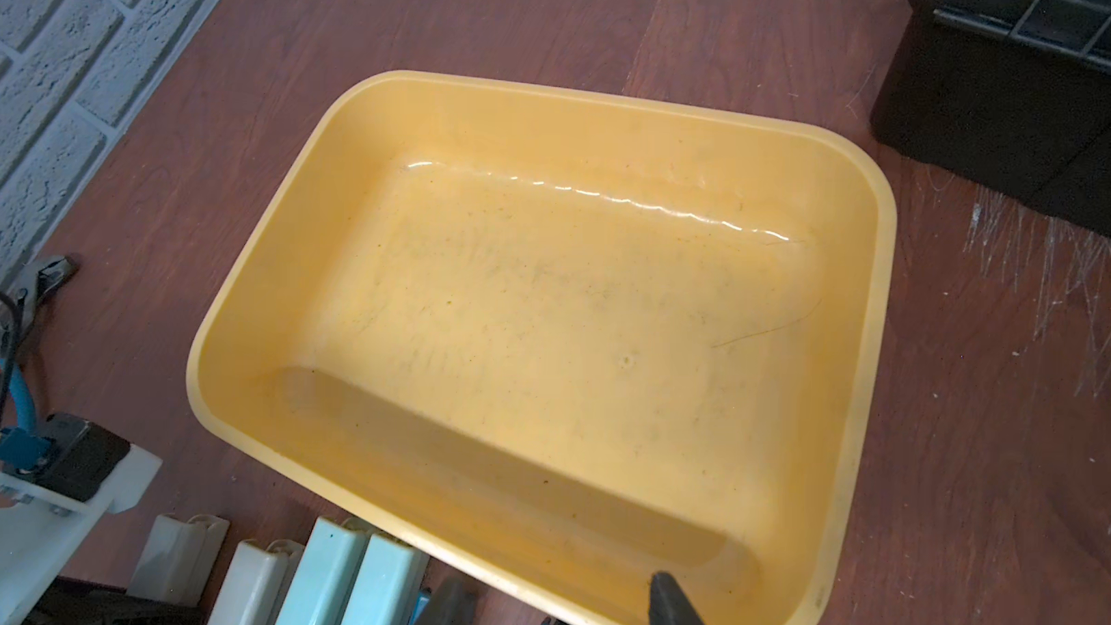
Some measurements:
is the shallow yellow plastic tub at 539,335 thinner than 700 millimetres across yes
